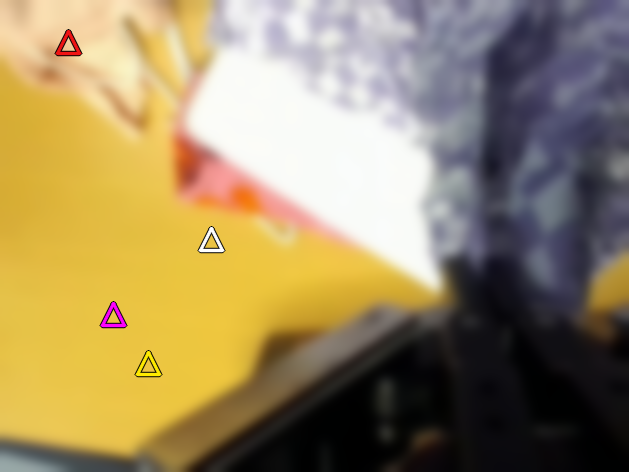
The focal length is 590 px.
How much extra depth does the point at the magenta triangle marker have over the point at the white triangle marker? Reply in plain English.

The difference in camera distance, the point at the magenta triangle marker minus the point at the white triangle marker, is 13.8 cm.

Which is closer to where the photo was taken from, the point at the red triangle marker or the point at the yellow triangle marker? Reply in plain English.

Measured from the camera, the closer of the point at the red triangle marker and the point at the yellow triangle marker is the point at the red triangle marker.

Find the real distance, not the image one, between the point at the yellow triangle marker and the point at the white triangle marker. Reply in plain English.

Measured point to point, the point at the yellow triangle marker and the point at the white triangle marker are 29.8 cm apart.

